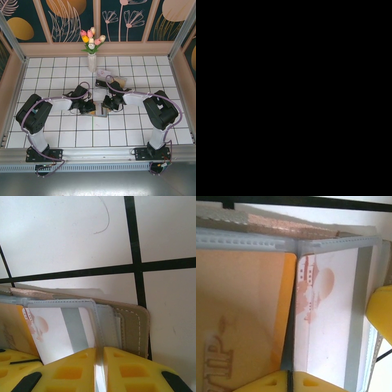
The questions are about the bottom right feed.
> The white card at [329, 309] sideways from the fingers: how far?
right by 16 mm
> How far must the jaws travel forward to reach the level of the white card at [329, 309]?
15 mm
